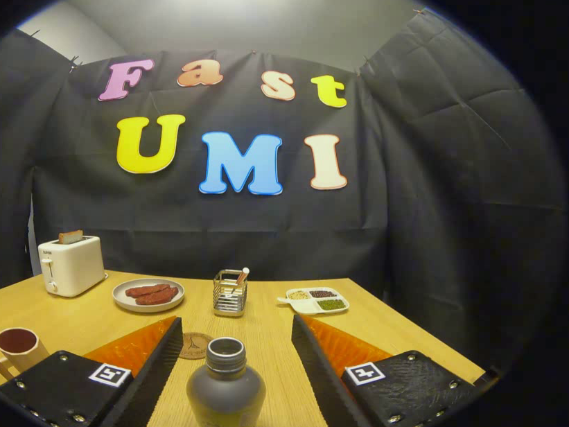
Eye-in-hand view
Q: Let me check the distance from the spot at pixel column 153, row 249 to the spot at pixel column 406, row 129.
1: 120.5cm
2: 26.9cm
3: 57.0cm
A: 1: 120.5cm
Q: Compared to the spot at pixel column 99, row 319, how much farther from the lens is the spot at pixel column 155, row 141?
1: 153.6cm
2: 87.3cm
3: 49.7cm
A: 3: 49.7cm
Q: What's the depth of the spot at pixel column 60, row 199 in this frame?
1: 143.6cm
2: 70.5cm
3: 100.6cm
A: 2: 70.5cm
Q: Estimate how far from the lens the spot at pixel column 280, row 84 is.
1: 48.2cm
2: 92.5cm
3: 13.1cm
4: 25.1cm
A: 2: 92.5cm
Q: What's the z-distance of the spot at pixel column 406, row 129 from the camera?
1: 80.5cm
2: 147.6cm
3: 496.0cm
4: 270.6cm
A: 1: 80.5cm
Q: How far back from the lens is the spot at pixel column 181, row 179?
1: 83.0cm
2: 347.6cm
3: 711.6cm
4: 169.8cm
A: 1: 83.0cm
Q: distance camera the spot at pixel column 153, row 249
1: 54.2cm
2: 79.7cm
A: 2: 79.7cm
Q: Find the real distance, not the image one, between the spot at pixel column 60, row 199 and the spot at pixel column 181, row 179.
1: 132.4cm
2: 68.7cm
3: 35.6cm
A: 2: 68.7cm
